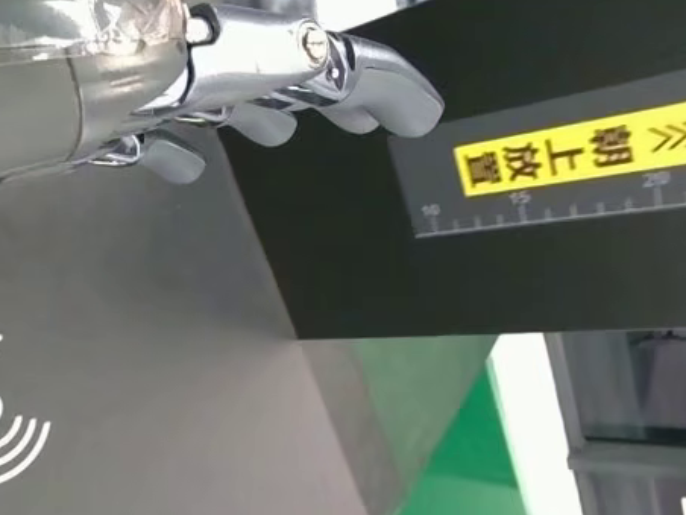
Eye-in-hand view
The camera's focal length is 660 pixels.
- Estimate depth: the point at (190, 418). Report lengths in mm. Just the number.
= 302
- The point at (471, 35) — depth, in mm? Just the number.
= 259
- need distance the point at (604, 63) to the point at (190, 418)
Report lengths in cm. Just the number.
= 22.7
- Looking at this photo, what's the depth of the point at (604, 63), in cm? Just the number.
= 24.1
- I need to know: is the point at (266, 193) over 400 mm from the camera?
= Nope.
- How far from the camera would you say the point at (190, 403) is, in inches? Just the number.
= 12.0
